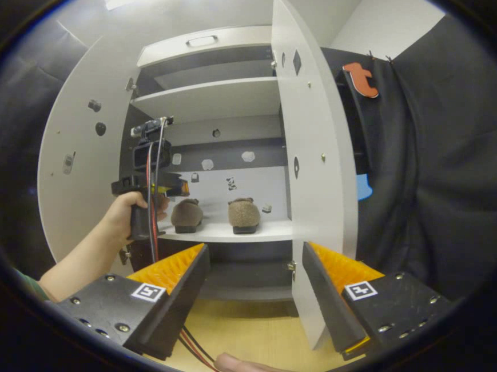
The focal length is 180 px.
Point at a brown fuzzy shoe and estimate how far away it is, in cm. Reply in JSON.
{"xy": [243, 210], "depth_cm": 41.2}
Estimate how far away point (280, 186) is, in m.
0.68
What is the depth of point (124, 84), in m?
0.41
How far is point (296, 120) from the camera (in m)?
0.29
